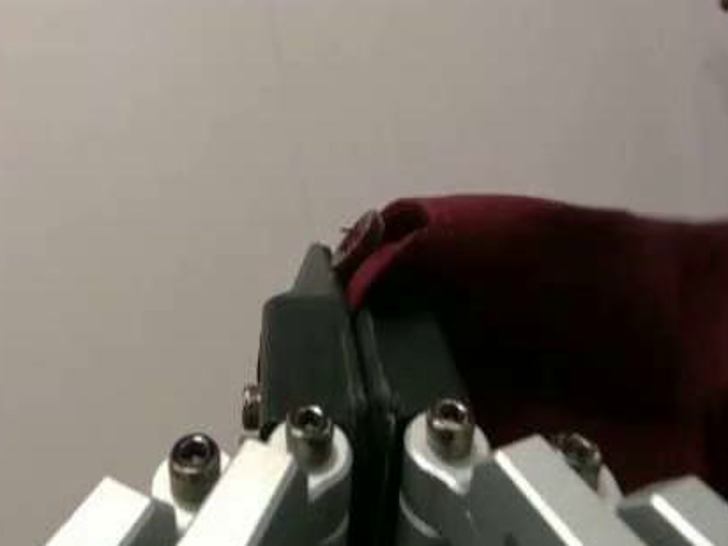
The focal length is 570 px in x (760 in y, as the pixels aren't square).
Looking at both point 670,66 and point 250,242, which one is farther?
point 670,66

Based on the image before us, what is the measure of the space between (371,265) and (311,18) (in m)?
0.743

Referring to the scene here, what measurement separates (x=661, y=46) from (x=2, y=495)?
1.102 metres

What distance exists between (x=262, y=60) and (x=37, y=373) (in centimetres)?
42.2

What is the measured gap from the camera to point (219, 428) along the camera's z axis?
66.8cm

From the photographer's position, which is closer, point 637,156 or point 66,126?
point 66,126

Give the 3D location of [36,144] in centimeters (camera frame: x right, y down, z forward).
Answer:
(-41.0, -12.2, 66.5)

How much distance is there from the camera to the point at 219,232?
0.717m

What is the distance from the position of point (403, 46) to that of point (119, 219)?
452mm

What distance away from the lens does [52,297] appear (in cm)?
63.7

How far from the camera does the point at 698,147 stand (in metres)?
1.017

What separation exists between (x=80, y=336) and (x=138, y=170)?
0.570 feet

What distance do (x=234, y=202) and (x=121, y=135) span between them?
6.26 inches

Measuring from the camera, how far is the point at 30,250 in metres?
0.639

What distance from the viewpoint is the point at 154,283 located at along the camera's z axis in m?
0.678

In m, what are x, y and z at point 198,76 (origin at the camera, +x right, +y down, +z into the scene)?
(-0.223, -0.198, 0.748)

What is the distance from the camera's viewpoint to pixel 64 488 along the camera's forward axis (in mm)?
601

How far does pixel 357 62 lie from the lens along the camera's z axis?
83.3 cm

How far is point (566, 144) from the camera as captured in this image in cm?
93.1

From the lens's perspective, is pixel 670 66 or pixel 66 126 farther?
pixel 670 66

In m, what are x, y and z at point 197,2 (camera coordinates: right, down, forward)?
(-0.231, -0.280, 0.768)
